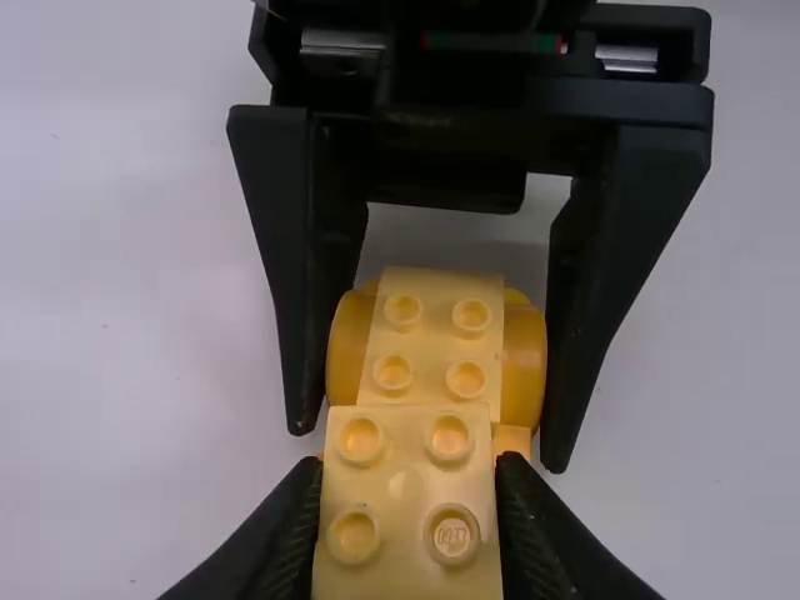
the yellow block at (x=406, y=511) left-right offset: Left 0.1 centimeters.
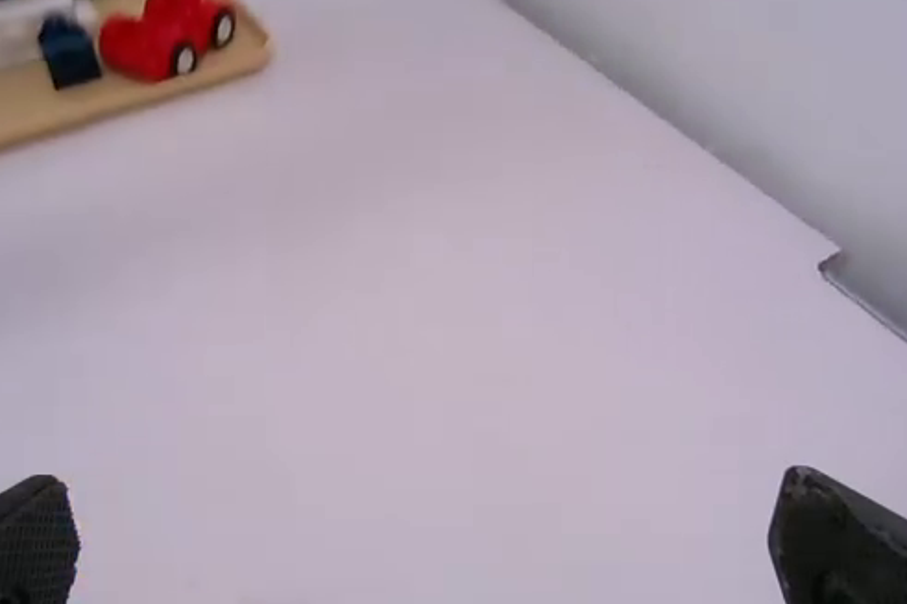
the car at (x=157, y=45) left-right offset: Left 17.3 centimeters.
